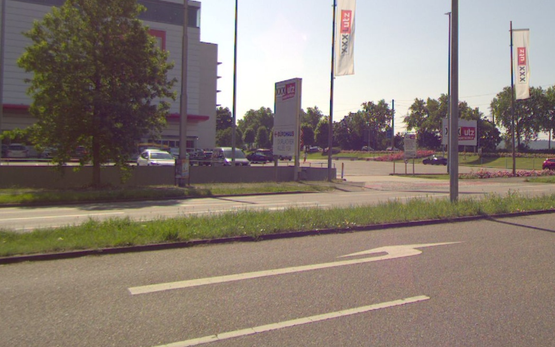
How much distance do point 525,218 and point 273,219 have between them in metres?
4.99

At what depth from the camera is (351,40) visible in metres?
29.5

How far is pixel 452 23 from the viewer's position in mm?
10717

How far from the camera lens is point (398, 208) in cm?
993

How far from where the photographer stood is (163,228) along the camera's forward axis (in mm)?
7777

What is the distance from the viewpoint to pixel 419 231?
27.6ft

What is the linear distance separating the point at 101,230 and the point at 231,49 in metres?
27.9

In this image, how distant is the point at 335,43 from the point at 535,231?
23106 millimetres

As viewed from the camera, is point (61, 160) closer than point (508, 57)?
Yes

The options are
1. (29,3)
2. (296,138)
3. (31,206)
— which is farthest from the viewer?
(29,3)

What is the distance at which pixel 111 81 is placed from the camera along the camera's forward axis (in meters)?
24.5

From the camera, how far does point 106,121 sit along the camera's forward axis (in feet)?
78.2

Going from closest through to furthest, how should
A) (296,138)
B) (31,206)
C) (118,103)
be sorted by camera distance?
1. (31,206)
2. (118,103)
3. (296,138)

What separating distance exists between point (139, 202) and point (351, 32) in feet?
56.9

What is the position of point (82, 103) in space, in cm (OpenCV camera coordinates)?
(-817, -290, 2357)

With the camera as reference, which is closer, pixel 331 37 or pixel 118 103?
pixel 118 103

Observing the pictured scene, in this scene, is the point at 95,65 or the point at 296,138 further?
the point at 296,138

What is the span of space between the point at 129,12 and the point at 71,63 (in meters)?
3.45

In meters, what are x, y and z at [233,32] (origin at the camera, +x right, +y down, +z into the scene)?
(-2.84, -8.97, 34.74)

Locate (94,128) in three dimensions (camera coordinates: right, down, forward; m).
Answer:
(-7.87, -1.92, 24.20)

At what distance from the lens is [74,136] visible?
88.9ft

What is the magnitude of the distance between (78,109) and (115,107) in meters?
1.44

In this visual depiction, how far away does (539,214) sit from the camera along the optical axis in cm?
1012
